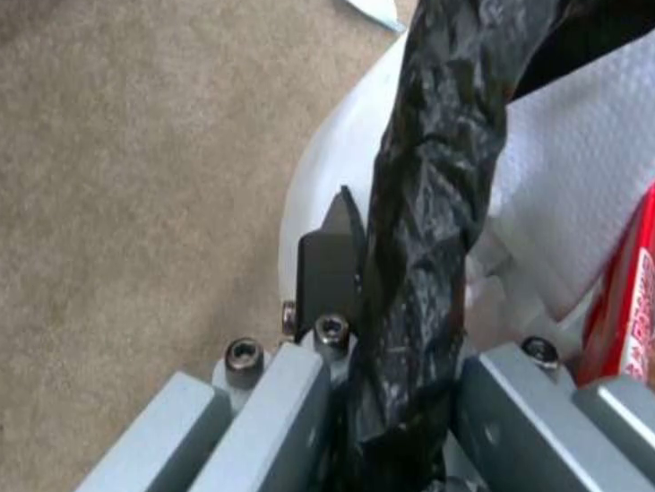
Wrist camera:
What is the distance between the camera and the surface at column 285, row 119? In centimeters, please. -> 51.2 centimeters, roughly.
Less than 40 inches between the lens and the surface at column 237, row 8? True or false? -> True.
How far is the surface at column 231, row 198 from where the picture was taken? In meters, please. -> 0.459 meters.
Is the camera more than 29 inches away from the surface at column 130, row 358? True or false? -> False.
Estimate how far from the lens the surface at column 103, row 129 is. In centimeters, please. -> About 42.2 centimeters from the camera.
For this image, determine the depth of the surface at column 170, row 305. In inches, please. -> 16.0 inches or so.
